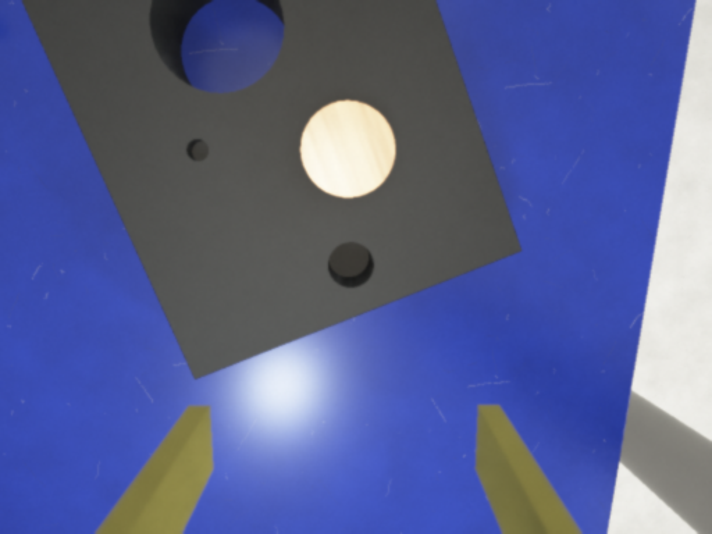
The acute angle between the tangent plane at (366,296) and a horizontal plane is 0°.
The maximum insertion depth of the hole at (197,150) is 0.009m.
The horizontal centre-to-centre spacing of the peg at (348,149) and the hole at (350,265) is 0.049m.
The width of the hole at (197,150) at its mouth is 0.009m.
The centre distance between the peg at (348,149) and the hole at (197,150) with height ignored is 0.063m.
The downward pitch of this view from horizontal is 82°.
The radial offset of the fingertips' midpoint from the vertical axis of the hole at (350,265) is 0.029m.
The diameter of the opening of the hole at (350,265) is 0.020m.
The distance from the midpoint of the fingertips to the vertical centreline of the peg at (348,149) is 0.078m.
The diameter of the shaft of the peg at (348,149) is 0.038m.
